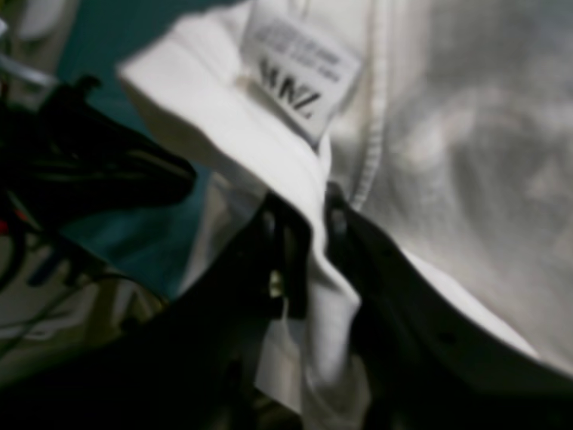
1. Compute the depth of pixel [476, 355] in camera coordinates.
4.9 centimetres.
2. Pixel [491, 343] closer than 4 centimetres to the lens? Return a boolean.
False
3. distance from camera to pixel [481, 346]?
5.1 centimetres.
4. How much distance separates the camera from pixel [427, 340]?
5.3 centimetres.
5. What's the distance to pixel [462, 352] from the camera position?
5.0 centimetres.
